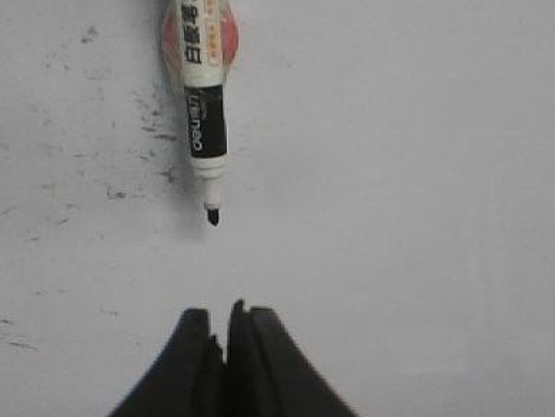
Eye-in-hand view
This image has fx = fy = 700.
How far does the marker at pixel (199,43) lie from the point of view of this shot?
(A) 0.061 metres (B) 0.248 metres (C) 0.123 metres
B
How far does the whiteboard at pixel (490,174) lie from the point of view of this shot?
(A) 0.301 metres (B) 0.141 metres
A
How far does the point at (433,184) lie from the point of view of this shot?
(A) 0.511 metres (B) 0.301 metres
B
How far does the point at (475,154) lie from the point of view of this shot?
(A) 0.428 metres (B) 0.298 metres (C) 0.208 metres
B
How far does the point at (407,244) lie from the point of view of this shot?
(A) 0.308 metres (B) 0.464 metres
A
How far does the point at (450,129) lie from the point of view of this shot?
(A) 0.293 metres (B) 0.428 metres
A
